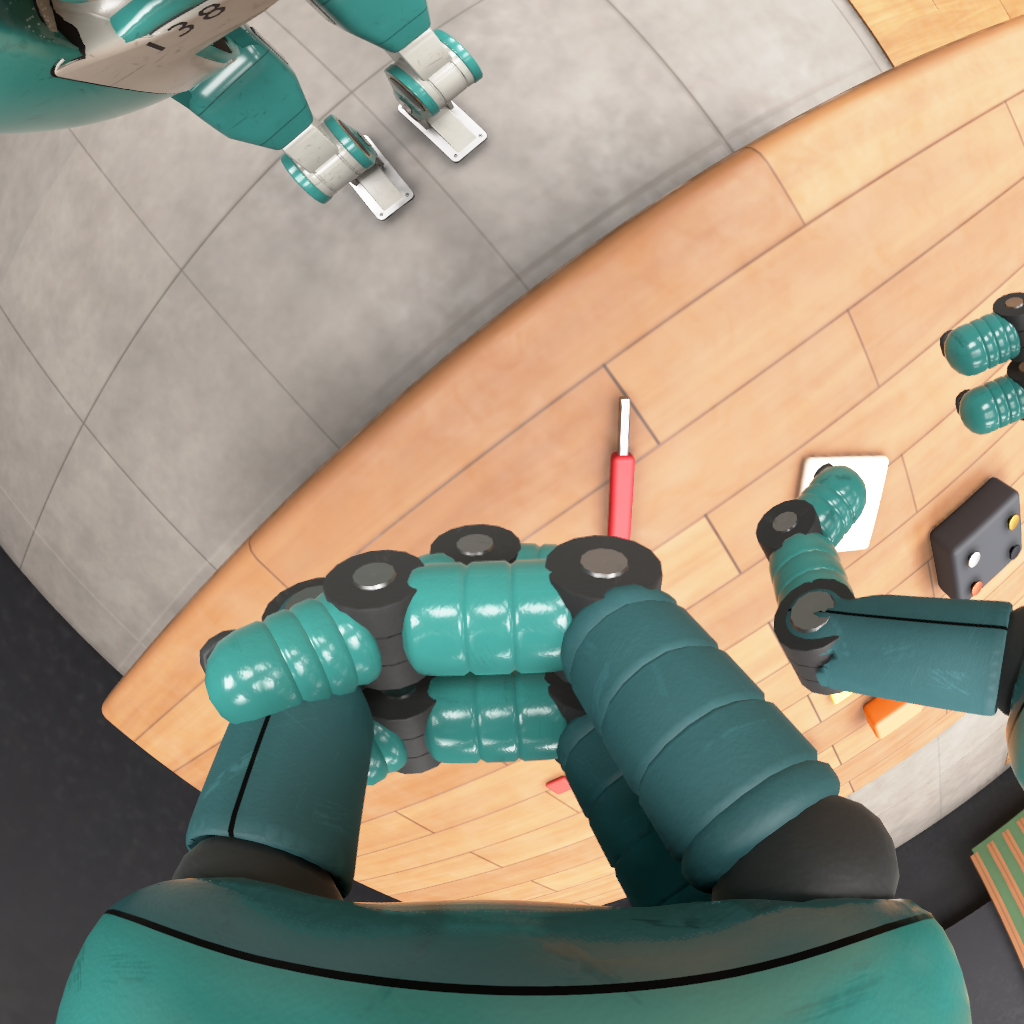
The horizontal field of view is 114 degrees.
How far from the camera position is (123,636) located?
1.538 meters

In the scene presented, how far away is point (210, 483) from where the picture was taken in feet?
4.163

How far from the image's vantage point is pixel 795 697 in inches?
21.22

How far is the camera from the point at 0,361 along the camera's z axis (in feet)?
3.454

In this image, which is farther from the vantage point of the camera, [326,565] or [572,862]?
[572,862]

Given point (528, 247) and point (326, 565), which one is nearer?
point (326, 565)

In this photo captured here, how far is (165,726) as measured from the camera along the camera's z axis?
1.864ft

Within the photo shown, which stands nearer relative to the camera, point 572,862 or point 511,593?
point 511,593

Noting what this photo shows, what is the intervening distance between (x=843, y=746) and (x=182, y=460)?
162.6cm

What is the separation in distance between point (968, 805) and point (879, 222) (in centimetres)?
468.9

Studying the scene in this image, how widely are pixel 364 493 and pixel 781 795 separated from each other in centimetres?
40.6

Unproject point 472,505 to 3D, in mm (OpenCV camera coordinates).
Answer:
(-32, -5, 420)

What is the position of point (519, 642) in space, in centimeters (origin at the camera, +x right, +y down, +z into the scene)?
(0.1, 1.8, 7.0)

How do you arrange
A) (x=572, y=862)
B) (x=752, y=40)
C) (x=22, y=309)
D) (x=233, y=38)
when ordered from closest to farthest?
1. (x=233, y=38)
2. (x=572, y=862)
3. (x=752, y=40)
4. (x=22, y=309)

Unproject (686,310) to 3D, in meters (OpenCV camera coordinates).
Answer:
(0.130, -0.150, 0.350)

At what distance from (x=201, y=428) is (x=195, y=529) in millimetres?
326

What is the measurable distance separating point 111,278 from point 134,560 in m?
0.897

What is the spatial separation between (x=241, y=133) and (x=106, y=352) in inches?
41.34

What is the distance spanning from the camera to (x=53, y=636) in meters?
1.430

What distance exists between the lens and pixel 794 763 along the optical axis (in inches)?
1.61

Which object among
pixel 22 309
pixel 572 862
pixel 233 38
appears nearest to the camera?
pixel 233 38

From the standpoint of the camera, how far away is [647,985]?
2.2cm

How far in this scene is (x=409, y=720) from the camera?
0.078 meters
